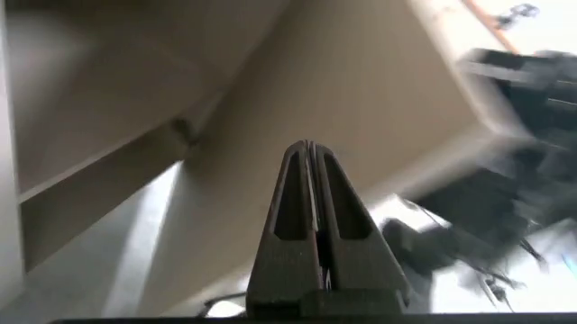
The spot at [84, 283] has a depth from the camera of 61.8 cm.
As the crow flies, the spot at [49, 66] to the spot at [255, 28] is 30.2 cm.
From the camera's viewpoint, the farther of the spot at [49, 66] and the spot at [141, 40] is the spot at [141, 40].
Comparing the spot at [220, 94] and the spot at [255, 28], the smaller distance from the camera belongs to the spot at [255, 28].
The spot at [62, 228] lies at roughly 54.8 cm from the camera.
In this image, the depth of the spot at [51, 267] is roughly 60.1 cm.
